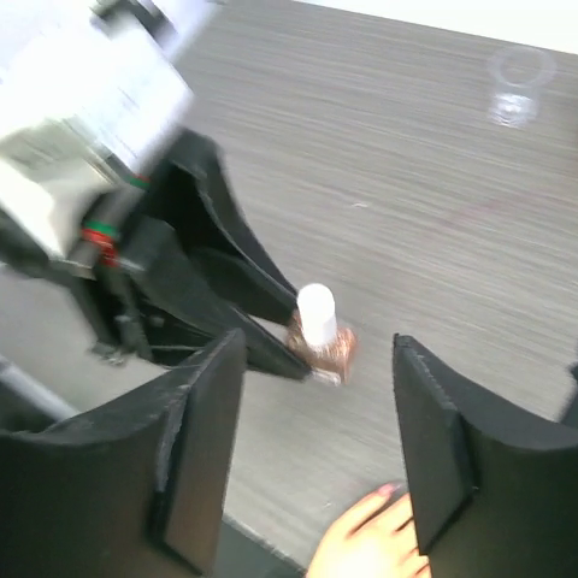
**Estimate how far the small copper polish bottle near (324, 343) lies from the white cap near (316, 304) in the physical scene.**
1.4 in

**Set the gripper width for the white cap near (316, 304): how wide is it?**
0.6 in

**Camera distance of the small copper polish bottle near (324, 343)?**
8.9 in

